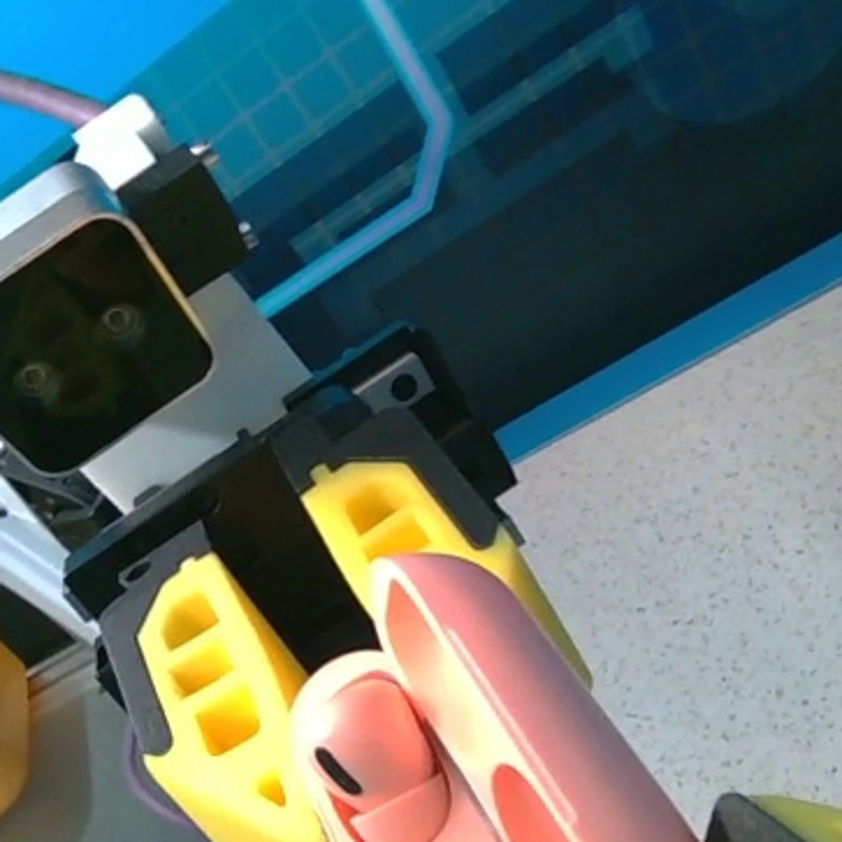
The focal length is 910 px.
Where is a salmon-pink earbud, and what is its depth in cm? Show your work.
Pixel: (369, 745)
Opposite edges: (332, 794), (429, 741)
Apparent size = √((429 - 332)² + (794 - 741)²) = 111 px
Actual size ≈ 1.4 cm
Distance = focal length · actual size / apparent size = 910 · 1.4 / 111 = 11.5 cm
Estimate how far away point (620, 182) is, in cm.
70.7
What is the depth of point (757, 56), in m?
0.66
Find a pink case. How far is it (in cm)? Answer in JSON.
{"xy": [555, 799], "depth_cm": 8.8}
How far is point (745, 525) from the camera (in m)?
0.58
